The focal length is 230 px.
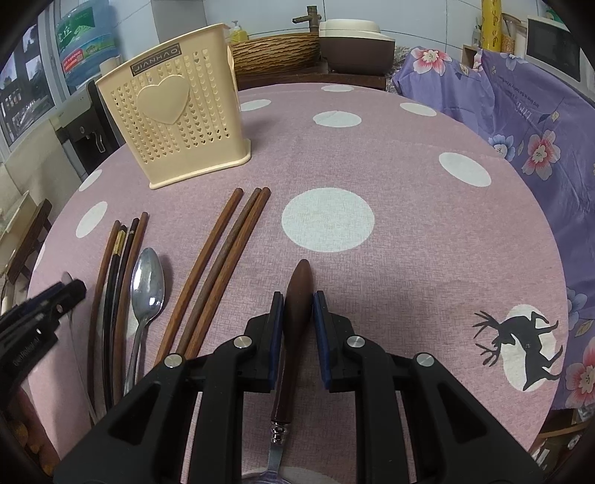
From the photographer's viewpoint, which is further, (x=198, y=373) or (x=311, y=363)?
(x=311, y=363)

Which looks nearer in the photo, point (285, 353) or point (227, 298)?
point (285, 353)

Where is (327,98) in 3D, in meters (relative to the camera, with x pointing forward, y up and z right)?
(0.366, 0.264, 0.054)

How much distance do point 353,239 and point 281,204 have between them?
0.067 metres

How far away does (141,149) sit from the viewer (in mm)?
193

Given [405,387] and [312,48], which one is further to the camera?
[312,48]

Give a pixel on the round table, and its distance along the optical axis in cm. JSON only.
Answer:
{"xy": [409, 261], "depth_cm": 14.1}

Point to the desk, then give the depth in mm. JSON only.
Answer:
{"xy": [409, 186], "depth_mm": 189}

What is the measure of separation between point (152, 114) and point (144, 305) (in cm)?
17.6

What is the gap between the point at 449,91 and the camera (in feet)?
1.477

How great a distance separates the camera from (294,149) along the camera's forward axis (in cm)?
24.3

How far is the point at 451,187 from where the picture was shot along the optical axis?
184mm

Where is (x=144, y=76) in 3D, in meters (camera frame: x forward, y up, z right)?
(0.131, 0.150, -0.141)

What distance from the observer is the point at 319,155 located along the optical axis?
0.231 m

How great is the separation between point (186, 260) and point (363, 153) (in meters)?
0.203

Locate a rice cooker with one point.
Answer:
(353, 45)

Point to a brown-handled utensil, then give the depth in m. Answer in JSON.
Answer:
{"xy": [297, 294], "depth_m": 0.125}

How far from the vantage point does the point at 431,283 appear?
12.8cm

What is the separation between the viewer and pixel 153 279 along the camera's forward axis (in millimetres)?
134

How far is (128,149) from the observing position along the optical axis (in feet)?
1.184

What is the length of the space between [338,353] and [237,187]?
0.585 feet
